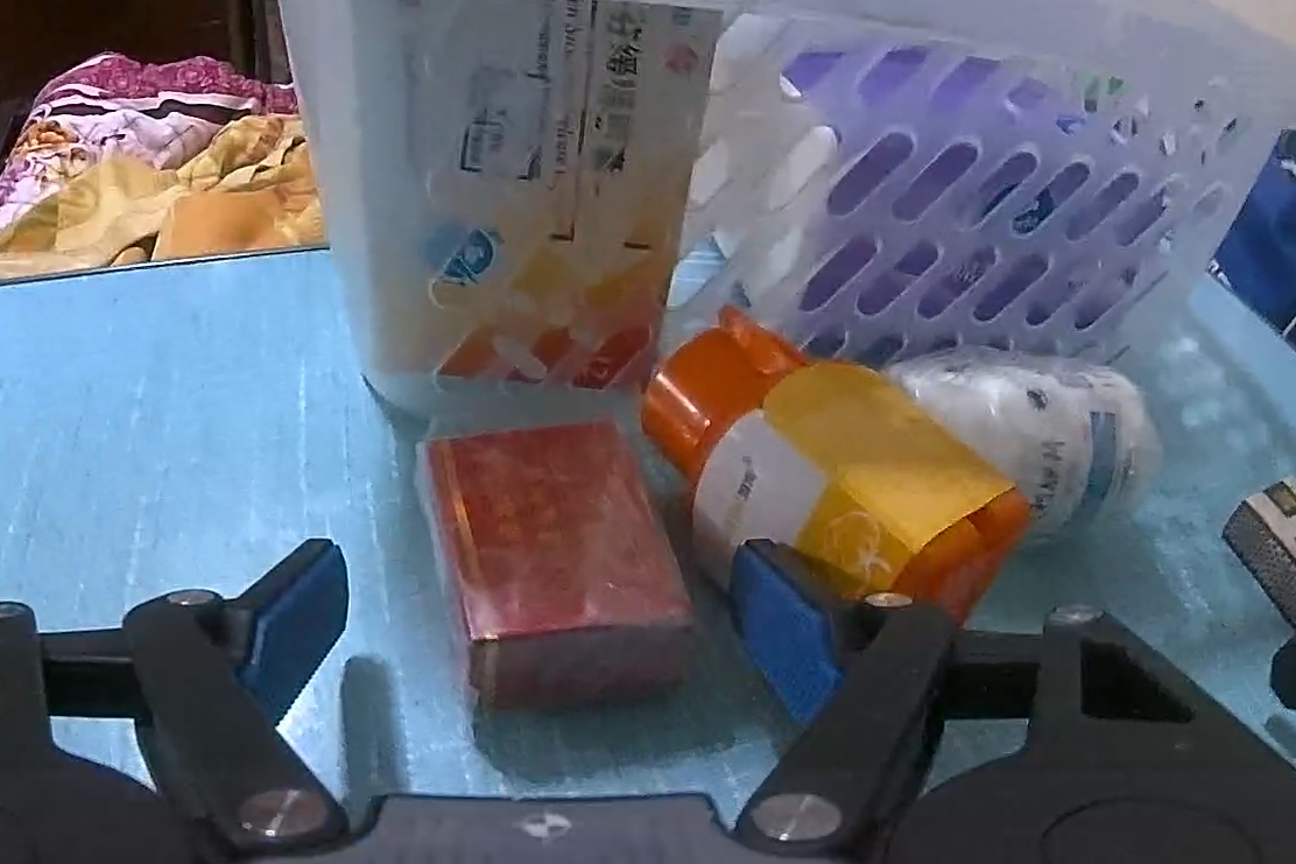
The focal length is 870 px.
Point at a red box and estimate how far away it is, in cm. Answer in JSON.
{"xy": [555, 555], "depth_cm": 15.2}
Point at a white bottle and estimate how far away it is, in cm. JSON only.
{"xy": [1051, 430], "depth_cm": 17.2}
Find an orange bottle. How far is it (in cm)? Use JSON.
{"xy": [829, 461], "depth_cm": 14.9}
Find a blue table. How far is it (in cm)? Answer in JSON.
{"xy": [71, 406], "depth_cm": 21.8}
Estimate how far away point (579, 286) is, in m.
0.197
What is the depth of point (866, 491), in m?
0.142
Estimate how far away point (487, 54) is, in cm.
15.5
